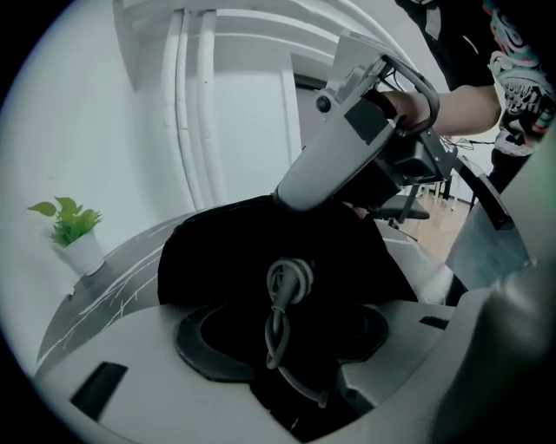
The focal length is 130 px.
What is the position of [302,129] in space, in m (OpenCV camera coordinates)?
(0.252, -1.059, 1.322)

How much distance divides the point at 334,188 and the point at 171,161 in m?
0.739

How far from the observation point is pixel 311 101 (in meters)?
1.104

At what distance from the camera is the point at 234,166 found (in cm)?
78.5

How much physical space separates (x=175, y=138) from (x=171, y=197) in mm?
325

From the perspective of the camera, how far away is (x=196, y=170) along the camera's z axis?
0.575 meters

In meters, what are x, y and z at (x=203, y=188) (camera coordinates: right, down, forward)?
(-0.401, -0.172, 0.618)

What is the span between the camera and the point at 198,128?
494 millimetres

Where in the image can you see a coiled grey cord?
[287,286]

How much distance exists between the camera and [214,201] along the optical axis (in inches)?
25.63

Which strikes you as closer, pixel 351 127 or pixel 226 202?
pixel 351 127

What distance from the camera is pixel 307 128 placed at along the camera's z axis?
4.377 ft

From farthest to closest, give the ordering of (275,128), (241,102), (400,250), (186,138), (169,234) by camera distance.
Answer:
(275,128) > (241,102) > (186,138) > (169,234) > (400,250)

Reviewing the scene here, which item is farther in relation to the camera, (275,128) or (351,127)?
(275,128)

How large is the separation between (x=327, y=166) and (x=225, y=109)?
3.148ft

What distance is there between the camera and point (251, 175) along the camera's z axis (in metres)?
0.861

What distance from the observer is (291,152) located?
3.041 feet

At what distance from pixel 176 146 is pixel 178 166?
0.098 m
